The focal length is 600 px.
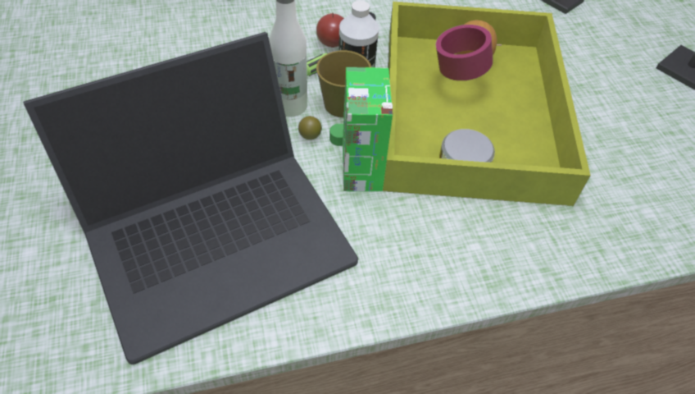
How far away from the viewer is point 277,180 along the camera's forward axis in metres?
0.928

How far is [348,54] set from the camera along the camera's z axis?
102.0 centimetres

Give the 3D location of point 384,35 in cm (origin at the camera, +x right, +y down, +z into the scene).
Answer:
(7.4, -31.9, 118.2)

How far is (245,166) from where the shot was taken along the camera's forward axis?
3.045ft

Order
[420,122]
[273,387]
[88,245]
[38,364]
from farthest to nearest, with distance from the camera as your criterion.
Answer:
[273,387] → [420,122] → [88,245] → [38,364]

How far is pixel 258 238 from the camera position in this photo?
33.89 inches

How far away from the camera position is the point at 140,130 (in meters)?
0.829

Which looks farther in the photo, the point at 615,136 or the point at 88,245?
the point at 615,136

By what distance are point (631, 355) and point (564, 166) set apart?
763mm

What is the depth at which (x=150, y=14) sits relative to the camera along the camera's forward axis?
1.195 metres

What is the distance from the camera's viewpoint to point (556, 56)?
1.046m

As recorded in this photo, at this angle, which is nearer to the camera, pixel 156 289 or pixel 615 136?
pixel 156 289

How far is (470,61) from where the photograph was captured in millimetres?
989

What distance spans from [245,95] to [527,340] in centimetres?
99.4

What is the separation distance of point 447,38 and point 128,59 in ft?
1.922

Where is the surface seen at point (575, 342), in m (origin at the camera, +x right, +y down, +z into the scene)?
(0.569, 0.363, 1.491)

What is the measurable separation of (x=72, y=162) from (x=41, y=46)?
444 mm
